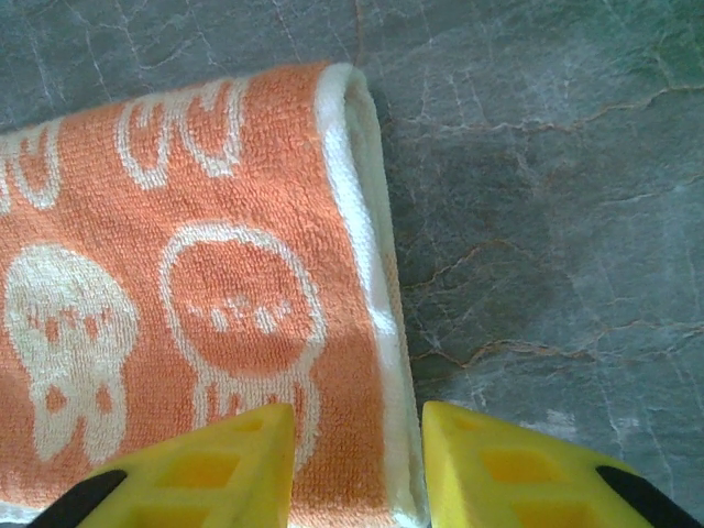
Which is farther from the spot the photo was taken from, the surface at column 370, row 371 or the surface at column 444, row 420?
surface at column 370, row 371
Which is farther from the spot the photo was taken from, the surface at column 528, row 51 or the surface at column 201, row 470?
surface at column 528, row 51
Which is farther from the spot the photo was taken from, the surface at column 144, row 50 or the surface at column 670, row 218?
surface at column 144, row 50
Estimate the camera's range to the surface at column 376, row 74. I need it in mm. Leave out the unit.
106
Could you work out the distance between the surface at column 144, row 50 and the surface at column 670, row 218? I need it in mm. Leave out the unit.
143
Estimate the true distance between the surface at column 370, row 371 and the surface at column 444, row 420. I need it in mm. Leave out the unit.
29
